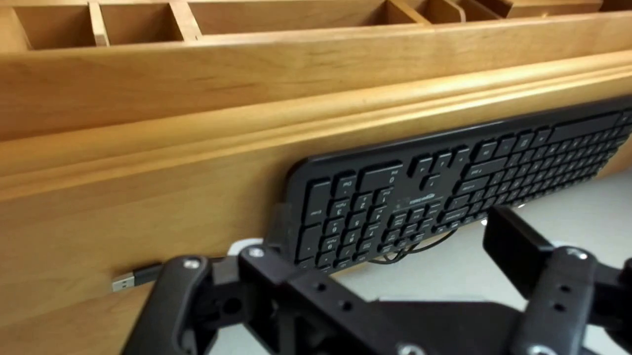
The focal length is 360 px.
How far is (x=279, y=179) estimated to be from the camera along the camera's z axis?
0.756 ft

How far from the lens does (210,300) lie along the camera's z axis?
0.355ft

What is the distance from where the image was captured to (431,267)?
48.0 cm

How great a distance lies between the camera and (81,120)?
19.5cm

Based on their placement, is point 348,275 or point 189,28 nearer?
point 189,28

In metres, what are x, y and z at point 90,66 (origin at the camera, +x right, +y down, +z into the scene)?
(-0.117, -0.058, 0.186)

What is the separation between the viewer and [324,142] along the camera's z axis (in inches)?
8.89

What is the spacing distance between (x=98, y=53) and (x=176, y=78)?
0.039 meters

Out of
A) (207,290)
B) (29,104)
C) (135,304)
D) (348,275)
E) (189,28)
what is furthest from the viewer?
(348,275)

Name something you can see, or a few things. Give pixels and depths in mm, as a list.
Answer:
- USB plug (123,282): 232 mm

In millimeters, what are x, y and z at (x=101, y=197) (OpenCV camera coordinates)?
(-109, 9, 181)

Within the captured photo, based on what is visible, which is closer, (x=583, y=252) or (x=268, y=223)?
(x=583, y=252)

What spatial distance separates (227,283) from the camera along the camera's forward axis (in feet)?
0.361

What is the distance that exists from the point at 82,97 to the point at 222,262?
13.7 cm

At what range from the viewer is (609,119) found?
14.54 inches

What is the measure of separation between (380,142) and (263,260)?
0.531ft

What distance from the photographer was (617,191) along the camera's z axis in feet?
2.105

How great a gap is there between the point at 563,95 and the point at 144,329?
37.0cm
